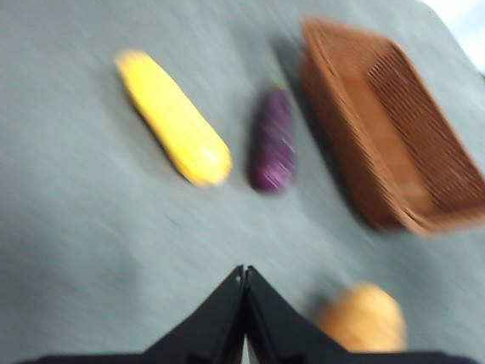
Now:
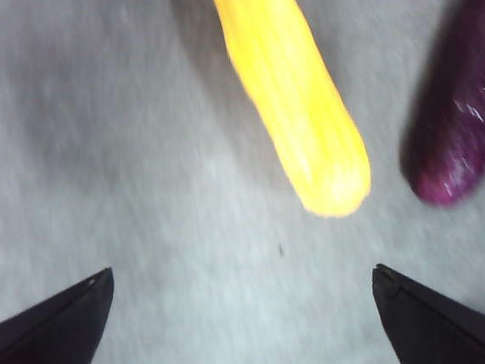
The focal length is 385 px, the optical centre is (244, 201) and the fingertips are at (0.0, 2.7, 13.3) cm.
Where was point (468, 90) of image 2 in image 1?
[273, 128]
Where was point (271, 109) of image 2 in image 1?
[161, 118]
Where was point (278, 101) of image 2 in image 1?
[165, 114]
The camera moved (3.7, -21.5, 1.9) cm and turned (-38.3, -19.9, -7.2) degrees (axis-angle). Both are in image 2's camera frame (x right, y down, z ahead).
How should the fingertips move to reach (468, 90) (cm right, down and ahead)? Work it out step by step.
Match in image 1: (273, 128)
Lens distortion: small
With the camera's turn undone = (273, 128) rotated by (38.3, 19.9, 7.2) degrees = (522, -266)
Disparity in y = -266 - 90 = -356 px
Pixels from centre = -266 - 201 = -467 px
Depth = (focal length * move down - pixels from centre * move ahead) / disparity = (385 * (-21.5) - (-467) * 1.9) / (-356) = (-8277.5 - (-887.3)) / (-356) = -7390.2 / (-356) = 20.8 cm
Right of the camera = (x - centre x) * depth / focal length = (468 - 244) * 20.8 / 385 = 12.1 cm
Down from the camera = (y - centre y) * depth / focal length = (90 - 201) * 20.8 / 385 = -6.0 cm
From the fingertips = (right, down, depth) - fingertips = (12.1, -6.0, 20.8) - (0.0, 2.7, 13.3) = (12.1, -8.7, 7.5) cm
Is that point where the fingertips would close? no
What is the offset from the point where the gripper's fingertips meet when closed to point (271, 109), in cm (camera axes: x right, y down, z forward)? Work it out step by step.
Match in image 1: (161, 118)
Lens distortion: small
With the camera's turn undone = (161, 118) rotated by (38.3, 19.9, 7.2) degrees = (334, -271)
Disparity in y = -271 - 109 = -380 px
Pixels from centre = -271 - 201 = -472 px
Depth = (focal length * move down - pixels from centre * move ahead) / disparity = (385 * (-21.5) - (-472) * 1.9) / (-380) = (-8277.5 - (-896.8)) / (-380) = -7380.7 / (-380) = 19.4 cm
Right of the camera = (x - centre x) * depth / focal length = (271 - 244) * 19.4 / 385 = 1.4 cm
Down from the camera = (y - centre y) * depth / focal length = (109 - 201) * 19.4 / 385 = -4.6 cm
From the fingertips = (right, down, depth) - fingertips = (1.4, -4.6, 19.4) - (0.0, 2.7, 13.3) = (1.4, -7.3, 6.1) cm
Is that point where the fingertips would close? no
